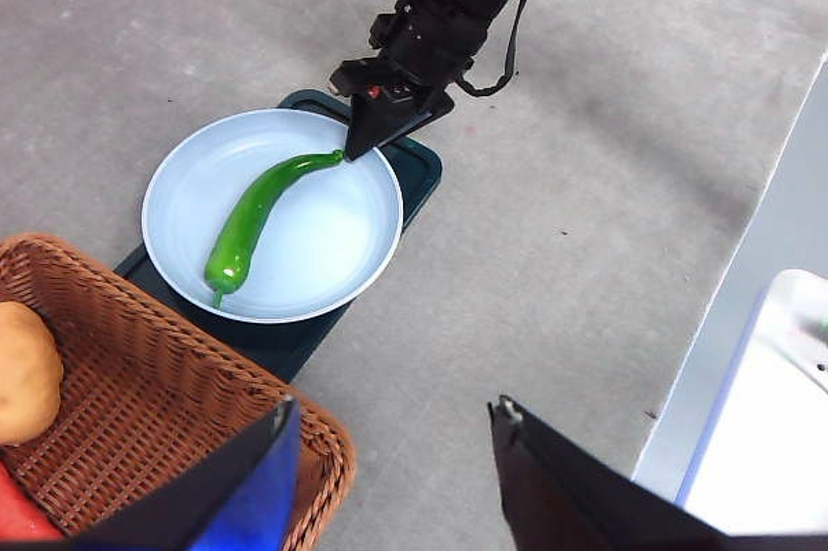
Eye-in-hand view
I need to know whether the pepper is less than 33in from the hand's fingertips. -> Yes
